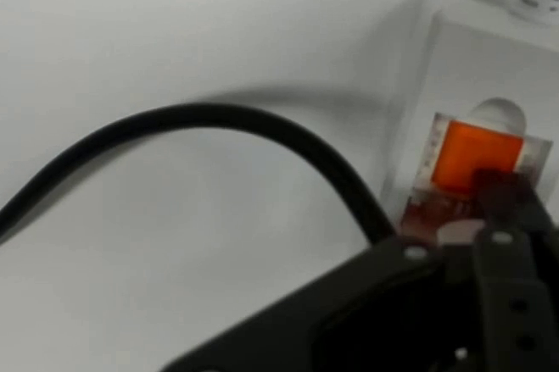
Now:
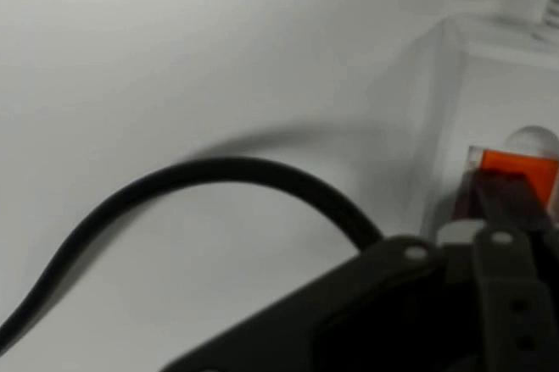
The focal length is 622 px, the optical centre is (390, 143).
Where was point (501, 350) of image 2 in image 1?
on the gripper
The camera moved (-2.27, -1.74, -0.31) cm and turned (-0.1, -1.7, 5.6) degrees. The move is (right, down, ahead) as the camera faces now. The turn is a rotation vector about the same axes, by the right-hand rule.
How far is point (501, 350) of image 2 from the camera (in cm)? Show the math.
In image 1: it moves with the camera, so can't triangulate
Depth by eye ~ 8.7 cm
